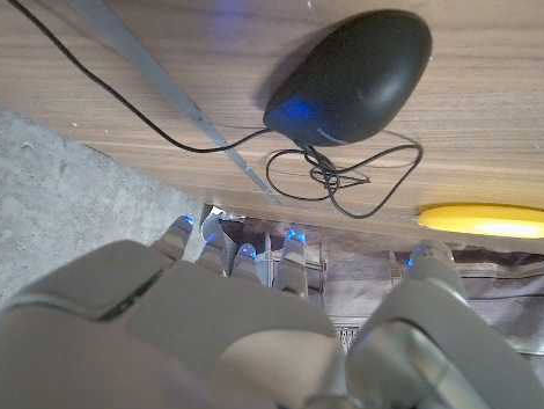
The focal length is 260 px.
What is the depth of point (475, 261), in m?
0.652
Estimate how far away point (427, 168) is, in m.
0.247
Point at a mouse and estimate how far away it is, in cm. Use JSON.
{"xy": [344, 93], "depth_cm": 11.7}
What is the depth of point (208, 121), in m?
0.225
